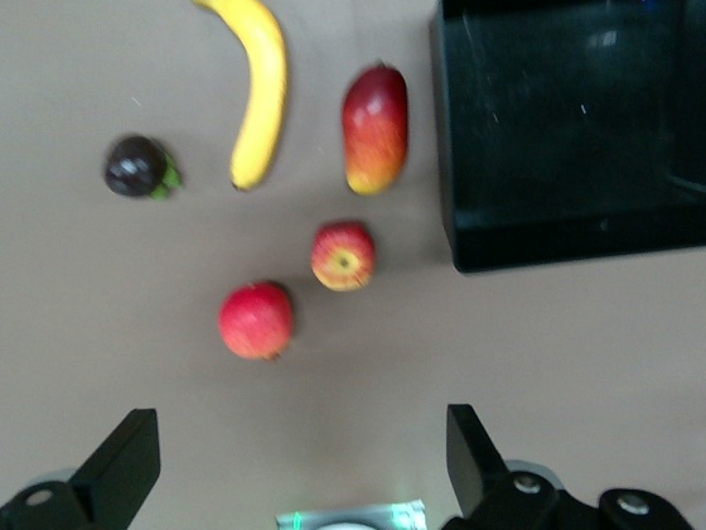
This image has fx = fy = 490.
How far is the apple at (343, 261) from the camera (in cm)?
49.0
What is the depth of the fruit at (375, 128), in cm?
45.2
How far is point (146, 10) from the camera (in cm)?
46.3
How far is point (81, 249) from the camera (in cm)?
53.7
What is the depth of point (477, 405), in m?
0.593
